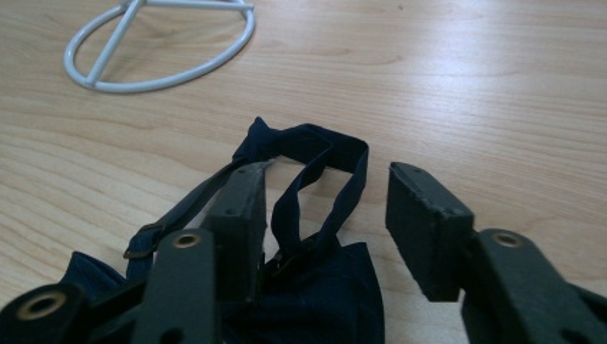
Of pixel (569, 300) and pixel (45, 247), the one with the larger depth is pixel (45, 247).
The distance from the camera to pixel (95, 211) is 14.0 cm.
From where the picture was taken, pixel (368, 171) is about 13.6 cm away.
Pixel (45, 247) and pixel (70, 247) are 1.2 cm apart.
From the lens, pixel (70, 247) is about 12.9 cm away.
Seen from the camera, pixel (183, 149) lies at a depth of 15.8 cm.
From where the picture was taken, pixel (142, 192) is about 14.4 cm away.
